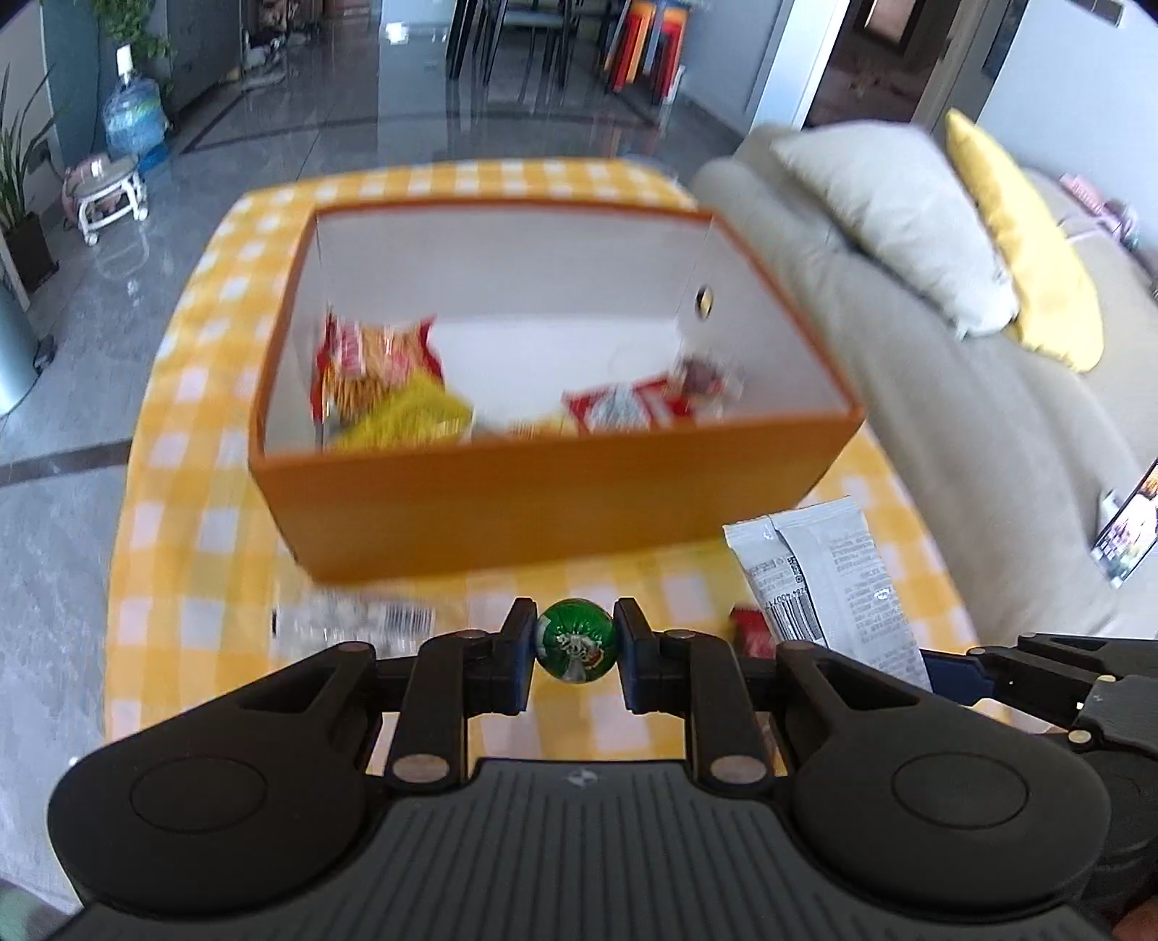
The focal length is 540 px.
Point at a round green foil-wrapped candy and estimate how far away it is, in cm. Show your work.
Pixel: (575, 641)
Endpoints: (574, 598), (578, 684)
Size in pixels = sqrt((578 - 574)^2 + (684 - 598)^2) = 86 px
Real size ≈ 2.3 cm
Distance from the camera = focal length * real size / size in pixels = 540 * 2.3 / 86 = 14.4 cm
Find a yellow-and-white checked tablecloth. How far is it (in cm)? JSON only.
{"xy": [180, 464], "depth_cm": 29.0}
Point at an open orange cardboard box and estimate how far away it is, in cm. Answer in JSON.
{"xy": [506, 499], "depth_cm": 23.6}
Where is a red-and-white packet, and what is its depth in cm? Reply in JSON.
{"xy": [630, 404], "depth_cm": 34.7}
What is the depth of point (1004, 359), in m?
0.57
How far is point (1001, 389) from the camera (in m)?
0.53
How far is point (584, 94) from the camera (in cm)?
222.7
